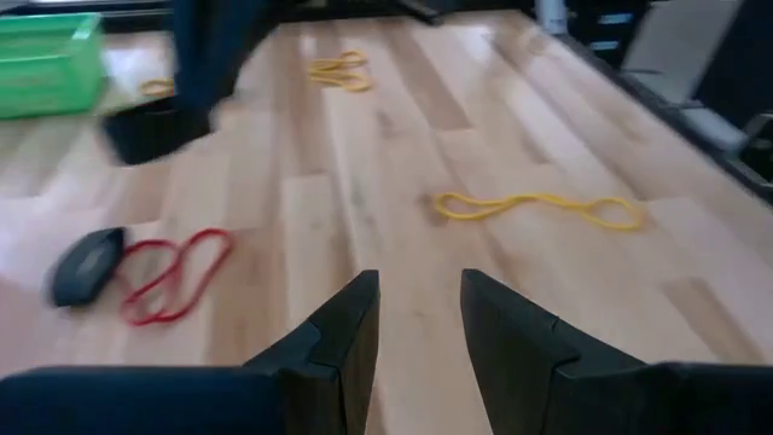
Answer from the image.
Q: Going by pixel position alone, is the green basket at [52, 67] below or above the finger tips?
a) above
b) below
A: a)
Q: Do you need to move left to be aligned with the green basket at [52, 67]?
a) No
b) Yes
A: b)
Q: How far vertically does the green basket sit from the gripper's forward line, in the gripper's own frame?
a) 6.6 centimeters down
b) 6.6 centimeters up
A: b)
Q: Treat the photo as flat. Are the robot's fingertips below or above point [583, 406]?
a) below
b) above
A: b)
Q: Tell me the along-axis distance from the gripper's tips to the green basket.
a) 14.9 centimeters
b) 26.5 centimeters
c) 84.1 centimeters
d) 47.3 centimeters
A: b)
